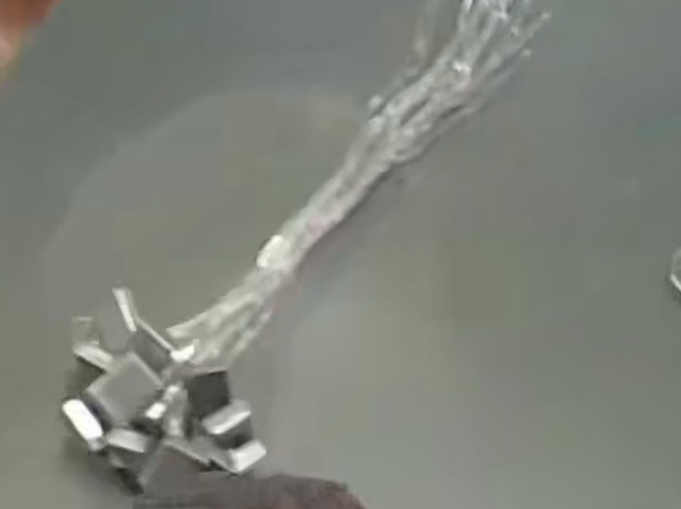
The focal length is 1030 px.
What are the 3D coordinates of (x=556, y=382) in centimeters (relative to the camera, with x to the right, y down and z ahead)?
(13.9, 8.3, 67.1)

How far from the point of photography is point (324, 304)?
69.2 centimetres

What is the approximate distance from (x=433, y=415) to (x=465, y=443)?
2.8cm

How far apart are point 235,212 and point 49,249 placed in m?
0.138

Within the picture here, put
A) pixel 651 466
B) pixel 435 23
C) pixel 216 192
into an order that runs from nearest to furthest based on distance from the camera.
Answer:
pixel 651 466 → pixel 216 192 → pixel 435 23

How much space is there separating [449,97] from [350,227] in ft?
0.483

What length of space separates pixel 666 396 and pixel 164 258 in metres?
0.358

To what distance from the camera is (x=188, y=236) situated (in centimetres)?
75.8

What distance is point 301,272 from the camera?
2.341 ft

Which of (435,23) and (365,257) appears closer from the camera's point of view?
(365,257)

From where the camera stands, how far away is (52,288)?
72.6 cm

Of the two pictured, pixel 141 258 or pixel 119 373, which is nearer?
pixel 119 373

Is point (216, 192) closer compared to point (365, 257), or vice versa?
point (365, 257)

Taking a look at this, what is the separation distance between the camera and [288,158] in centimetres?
80.5

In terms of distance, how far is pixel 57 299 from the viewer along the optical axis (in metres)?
0.726

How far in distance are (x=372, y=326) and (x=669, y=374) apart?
192 millimetres

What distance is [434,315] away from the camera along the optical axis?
690 millimetres

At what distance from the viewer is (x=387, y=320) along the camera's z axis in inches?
27.05

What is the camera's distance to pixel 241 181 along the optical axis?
790 mm

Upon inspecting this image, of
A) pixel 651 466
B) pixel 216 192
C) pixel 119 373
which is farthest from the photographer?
pixel 216 192

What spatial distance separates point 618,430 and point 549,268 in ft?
0.400

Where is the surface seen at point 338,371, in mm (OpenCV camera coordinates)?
(-1, 78, 680)

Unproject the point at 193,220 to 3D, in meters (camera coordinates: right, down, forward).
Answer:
(-0.109, -0.025, 0.762)
